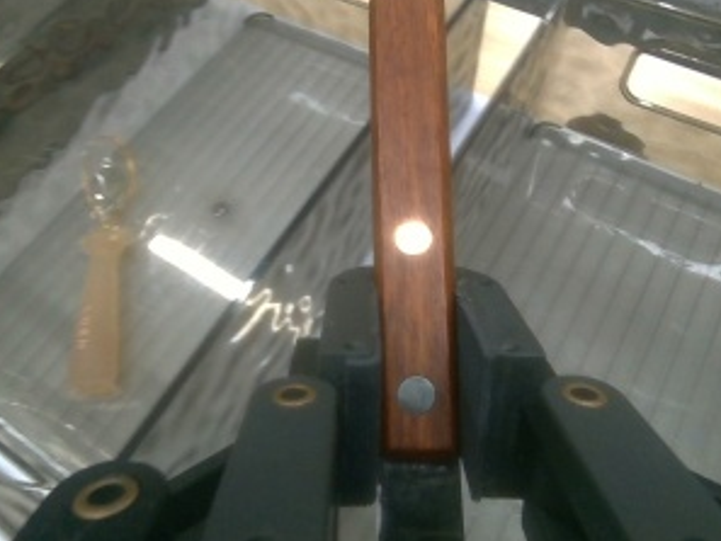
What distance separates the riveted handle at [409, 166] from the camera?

3.5 inches.

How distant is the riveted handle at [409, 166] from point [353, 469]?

1.9 inches.

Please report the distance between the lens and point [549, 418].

2.5 inches.

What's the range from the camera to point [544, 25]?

8.1 inches.

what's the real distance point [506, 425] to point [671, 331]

7.2 inches.

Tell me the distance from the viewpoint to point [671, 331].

8.6 inches.

